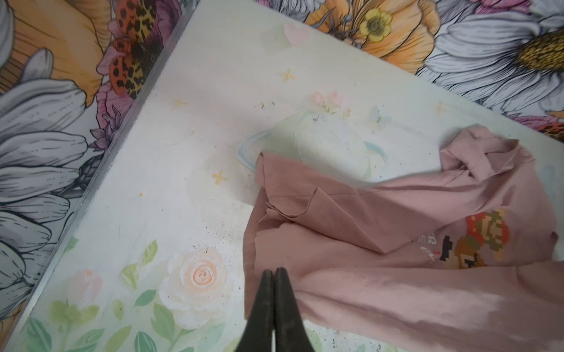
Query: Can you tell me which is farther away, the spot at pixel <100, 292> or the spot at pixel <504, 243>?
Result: the spot at pixel <504, 243>
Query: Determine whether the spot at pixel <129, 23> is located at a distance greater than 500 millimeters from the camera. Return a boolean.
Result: false
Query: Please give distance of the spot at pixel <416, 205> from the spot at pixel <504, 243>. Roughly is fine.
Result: 183 millimeters
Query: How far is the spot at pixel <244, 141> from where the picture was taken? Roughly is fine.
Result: 332 millimeters
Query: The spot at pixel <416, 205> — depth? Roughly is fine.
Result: 345 millimeters
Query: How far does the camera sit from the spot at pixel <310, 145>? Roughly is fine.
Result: 350 millimeters
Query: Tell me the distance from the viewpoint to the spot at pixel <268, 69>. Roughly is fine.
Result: 368 millimeters
